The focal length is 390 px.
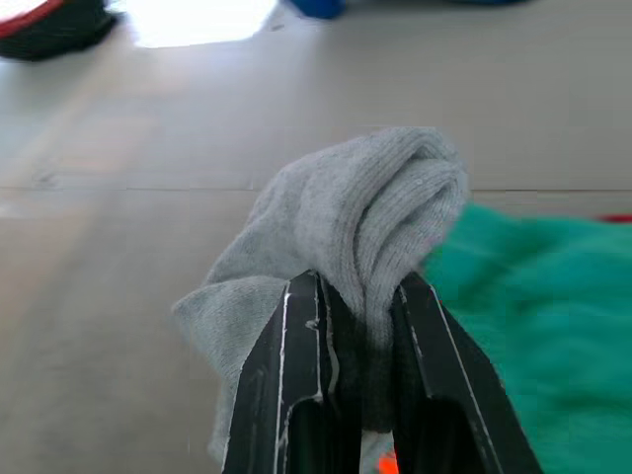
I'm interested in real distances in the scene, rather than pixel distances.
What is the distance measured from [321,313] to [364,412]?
23 millimetres

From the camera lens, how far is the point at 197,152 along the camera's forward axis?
0.36 metres

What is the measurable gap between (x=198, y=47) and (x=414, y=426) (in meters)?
0.51

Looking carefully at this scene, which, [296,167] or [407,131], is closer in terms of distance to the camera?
[407,131]

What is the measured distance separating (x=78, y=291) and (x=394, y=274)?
310 mm

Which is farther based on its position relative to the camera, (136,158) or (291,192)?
(136,158)

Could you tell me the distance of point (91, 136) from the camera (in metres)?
0.42

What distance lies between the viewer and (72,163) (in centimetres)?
40.6

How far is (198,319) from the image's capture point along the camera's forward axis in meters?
0.13

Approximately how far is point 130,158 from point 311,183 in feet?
1.14

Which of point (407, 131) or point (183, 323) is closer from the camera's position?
point (407, 131)

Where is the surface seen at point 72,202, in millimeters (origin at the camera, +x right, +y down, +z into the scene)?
(-233, -31, 370)

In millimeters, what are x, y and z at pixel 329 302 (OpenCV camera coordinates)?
(3, 13, 73)

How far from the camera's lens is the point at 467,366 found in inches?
2.42

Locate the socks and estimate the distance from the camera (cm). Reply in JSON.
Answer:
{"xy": [346, 227], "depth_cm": 7.6}

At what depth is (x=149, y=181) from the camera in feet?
1.18

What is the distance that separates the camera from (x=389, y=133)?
0.277 ft

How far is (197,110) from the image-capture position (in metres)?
0.40
